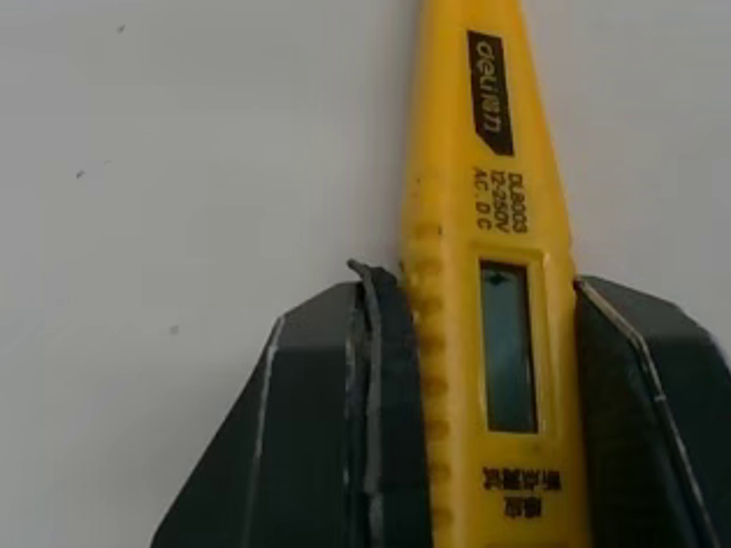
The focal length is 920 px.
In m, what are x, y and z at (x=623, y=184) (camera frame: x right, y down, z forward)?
(0.029, -0.010, 0.100)

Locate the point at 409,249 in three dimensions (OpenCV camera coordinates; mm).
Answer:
(5, -3, 94)

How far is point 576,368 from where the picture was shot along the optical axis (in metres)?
0.087

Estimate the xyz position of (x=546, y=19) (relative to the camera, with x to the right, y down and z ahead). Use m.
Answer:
(0.022, -0.031, 0.109)

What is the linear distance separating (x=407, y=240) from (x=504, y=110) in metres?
0.018

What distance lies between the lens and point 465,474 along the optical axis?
0.080 m

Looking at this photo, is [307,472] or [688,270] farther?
[688,270]

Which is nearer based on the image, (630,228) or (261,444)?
(261,444)

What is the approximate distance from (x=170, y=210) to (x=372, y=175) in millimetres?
25

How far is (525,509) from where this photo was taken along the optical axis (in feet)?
0.261

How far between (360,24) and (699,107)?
0.043 metres

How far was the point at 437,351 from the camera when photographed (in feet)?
0.283

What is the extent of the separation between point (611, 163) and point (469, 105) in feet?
0.059

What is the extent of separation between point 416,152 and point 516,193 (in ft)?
0.040

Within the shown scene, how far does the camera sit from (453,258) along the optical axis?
91 mm

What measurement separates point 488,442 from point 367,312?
1.6 cm

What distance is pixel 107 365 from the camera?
0.105m

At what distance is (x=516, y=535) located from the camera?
3.09 inches

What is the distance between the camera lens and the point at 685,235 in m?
0.097

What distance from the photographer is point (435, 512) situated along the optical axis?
7.8 cm
